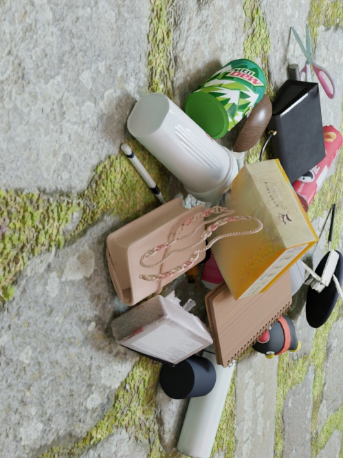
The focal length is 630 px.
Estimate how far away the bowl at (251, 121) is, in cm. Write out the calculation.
Edges: (268, 96), (240, 152)
Real size ≈ 11.3 cm
Size in pixels = √((268 − 240)² + (152 − 96)²) = 63 px
Depth = focal length × real size / size in pixels = 630 × 11.3 / 63 = 113.0 cm
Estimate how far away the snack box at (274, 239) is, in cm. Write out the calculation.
Edges: (236, 176), (284, 274)
Real size ≈ 17.0 cm
Size in pixels = √((284 − 236)² + (274 − 176)²) = 109 px
Depth = focal length × real size / size in pixels = 630 × 17.0 / 109 = 98.3 cm
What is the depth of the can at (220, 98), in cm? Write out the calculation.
Edges: (197, 124), (260, 67)
Real size ≈ 13.8 cm
Size in pixels = √((260 − 197)² + (124 − 67)²) = 85 px
Depth = focal length × real size / size in pixels = 630 × 13.8 / 85 = 102.3 cm
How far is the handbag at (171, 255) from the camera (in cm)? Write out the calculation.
Edges: (120, 299), (258, 219)
Real size ≈ 22.7 cm
Size in pixels = √((258 − 120)² + (299 − 219)²) = 160 px
Depth = focal length × real size / size in pixels = 630 × 22.7 / 160 = 89.4 cm
